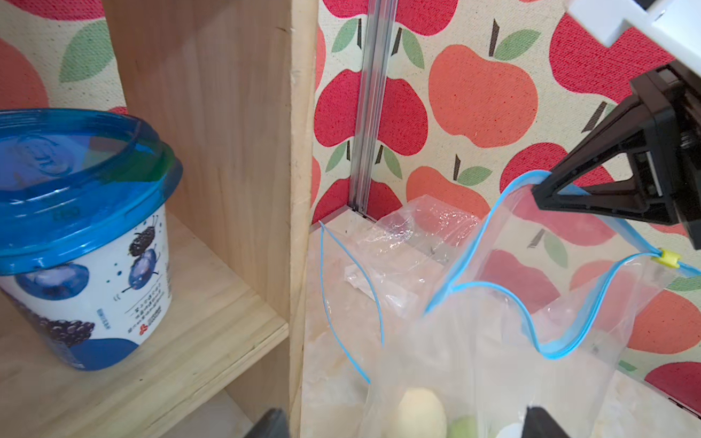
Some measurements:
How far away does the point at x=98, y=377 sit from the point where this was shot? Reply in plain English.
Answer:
I'd estimate 223 millimeters.
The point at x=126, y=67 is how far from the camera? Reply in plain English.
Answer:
289 millimeters from the camera.
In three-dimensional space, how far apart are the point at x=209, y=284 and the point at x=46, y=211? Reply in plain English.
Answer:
My estimate is 128 millimeters.
